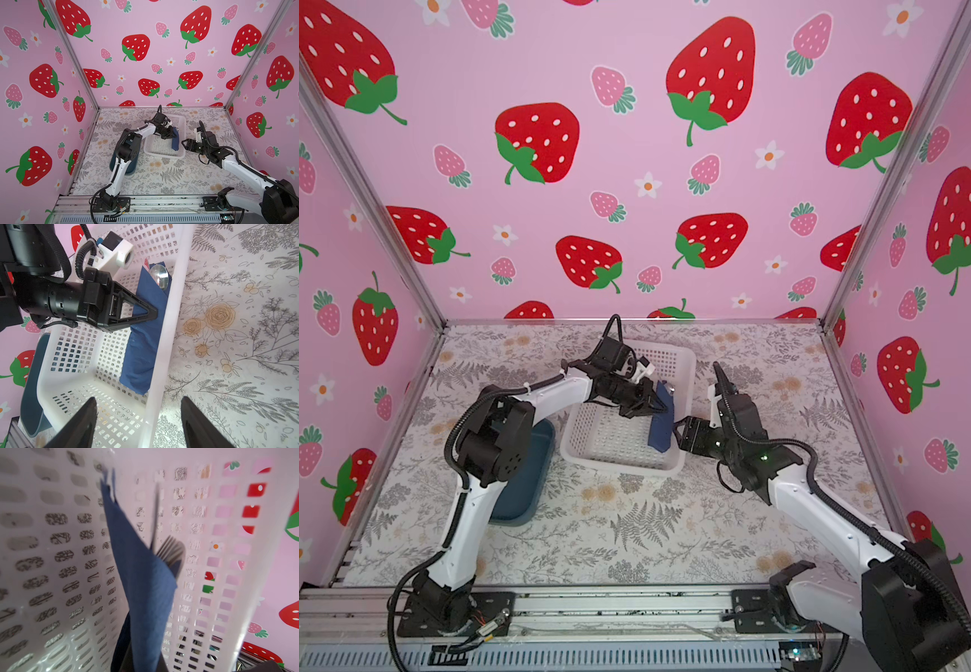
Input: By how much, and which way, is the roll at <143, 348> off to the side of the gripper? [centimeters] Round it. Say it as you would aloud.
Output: Right: one centimetre.
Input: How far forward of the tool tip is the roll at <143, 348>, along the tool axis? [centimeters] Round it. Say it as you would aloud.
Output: Eleven centimetres.
